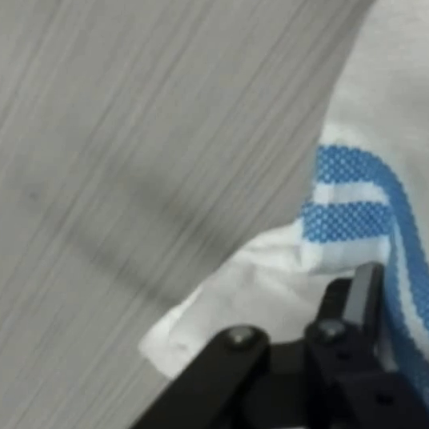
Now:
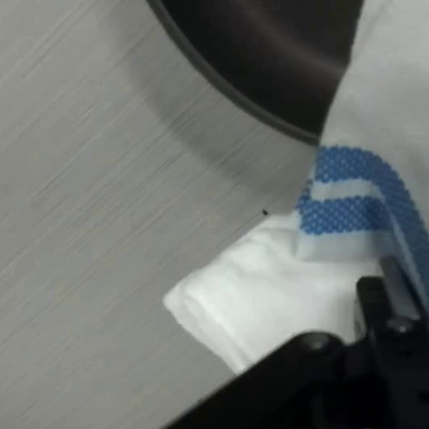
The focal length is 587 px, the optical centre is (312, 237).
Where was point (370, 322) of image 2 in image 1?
on the gripper
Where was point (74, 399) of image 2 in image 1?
out of view
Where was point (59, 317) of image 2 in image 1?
out of view
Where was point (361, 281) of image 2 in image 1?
moved
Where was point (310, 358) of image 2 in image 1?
on the gripper
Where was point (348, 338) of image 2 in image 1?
moved
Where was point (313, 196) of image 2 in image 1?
moved
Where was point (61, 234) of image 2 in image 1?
out of view
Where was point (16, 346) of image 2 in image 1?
out of view
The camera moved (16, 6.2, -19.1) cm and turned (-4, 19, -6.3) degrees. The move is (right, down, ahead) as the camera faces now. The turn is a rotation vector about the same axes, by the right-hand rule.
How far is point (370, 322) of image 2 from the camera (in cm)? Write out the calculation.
In image 1: it moves with the camera, so can't triangulate
Depth by eye ≈ 13.8 cm
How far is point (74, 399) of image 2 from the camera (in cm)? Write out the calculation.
In image 1: out of view, so can't triangulate
Depth by eye ≈ 47.0 cm
